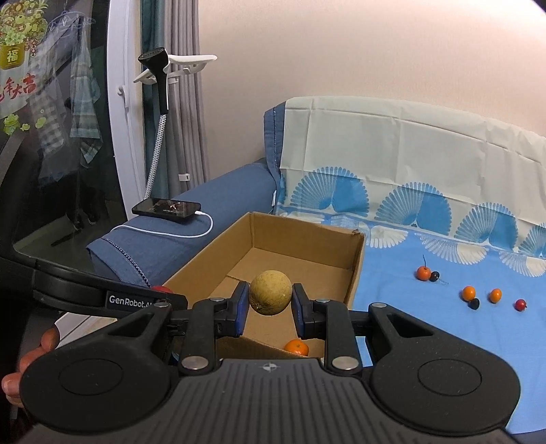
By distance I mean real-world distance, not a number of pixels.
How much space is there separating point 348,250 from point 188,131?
2.963 ft

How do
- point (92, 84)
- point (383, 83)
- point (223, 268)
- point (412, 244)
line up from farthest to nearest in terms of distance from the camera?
1. point (92, 84)
2. point (383, 83)
3. point (412, 244)
4. point (223, 268)

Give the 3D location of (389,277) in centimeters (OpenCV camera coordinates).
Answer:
(29.6, 12.3, 58.4)

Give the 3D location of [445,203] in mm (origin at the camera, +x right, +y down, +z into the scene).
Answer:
(573, -83, 695)

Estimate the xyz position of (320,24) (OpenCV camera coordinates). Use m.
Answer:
(0.197, -0.807, 0.757)

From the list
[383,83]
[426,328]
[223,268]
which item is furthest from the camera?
[383,83]

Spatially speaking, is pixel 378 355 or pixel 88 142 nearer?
pixel 378 355

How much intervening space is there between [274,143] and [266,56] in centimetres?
43.2

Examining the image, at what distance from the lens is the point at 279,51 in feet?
2.890

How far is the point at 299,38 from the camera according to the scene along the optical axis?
82.1 centimetres

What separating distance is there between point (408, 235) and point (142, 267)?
0.745 m

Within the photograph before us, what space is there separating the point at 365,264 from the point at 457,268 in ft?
0.943

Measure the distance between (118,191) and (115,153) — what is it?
201 mm

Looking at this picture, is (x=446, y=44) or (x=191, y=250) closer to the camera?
(x=191, y=250)

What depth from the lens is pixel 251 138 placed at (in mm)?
1116

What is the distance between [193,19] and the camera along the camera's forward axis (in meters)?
0.884

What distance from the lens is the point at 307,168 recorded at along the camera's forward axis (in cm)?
85.4

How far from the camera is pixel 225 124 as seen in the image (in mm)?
1142

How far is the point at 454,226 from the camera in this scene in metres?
0.697

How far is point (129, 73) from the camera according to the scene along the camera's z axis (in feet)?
2.969

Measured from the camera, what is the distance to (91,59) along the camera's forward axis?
965 mm

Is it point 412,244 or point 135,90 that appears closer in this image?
point 412,244

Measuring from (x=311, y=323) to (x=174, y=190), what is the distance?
3.476 feet
